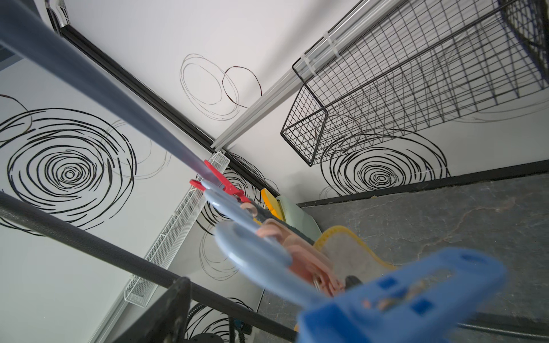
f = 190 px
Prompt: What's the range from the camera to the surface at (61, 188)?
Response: approx. 50.1 cm

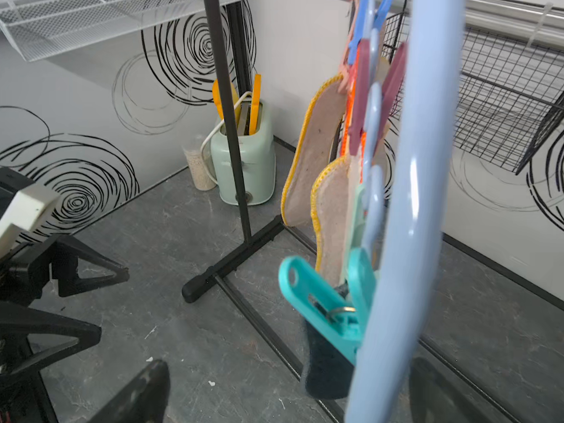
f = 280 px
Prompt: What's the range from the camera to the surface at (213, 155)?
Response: approx. 61.8 cm

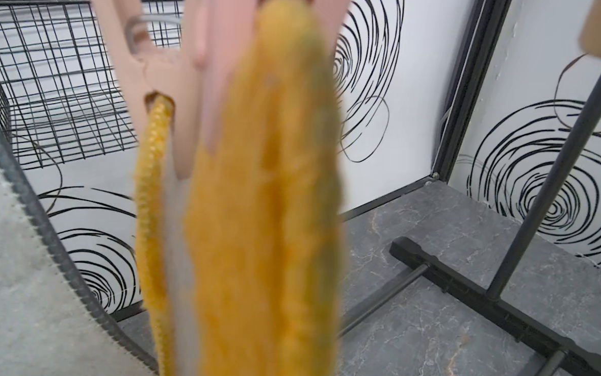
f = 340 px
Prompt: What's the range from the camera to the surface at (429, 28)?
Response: approx. 67.0 cm

